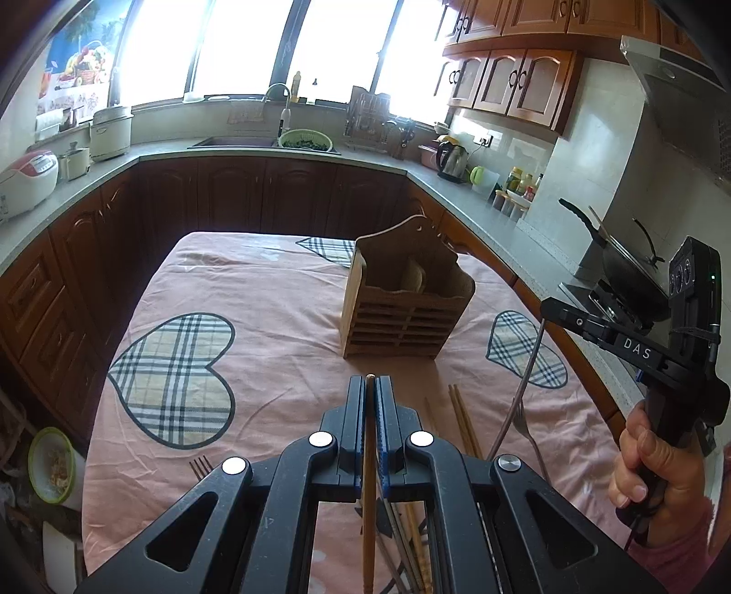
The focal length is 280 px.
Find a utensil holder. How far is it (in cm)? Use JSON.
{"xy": [405, 299], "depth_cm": 32.7}
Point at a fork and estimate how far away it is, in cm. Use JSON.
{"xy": [522, 424], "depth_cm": 34.7}
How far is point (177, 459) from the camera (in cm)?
20.5
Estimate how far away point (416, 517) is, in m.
0.230
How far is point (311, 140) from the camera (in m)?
1.393
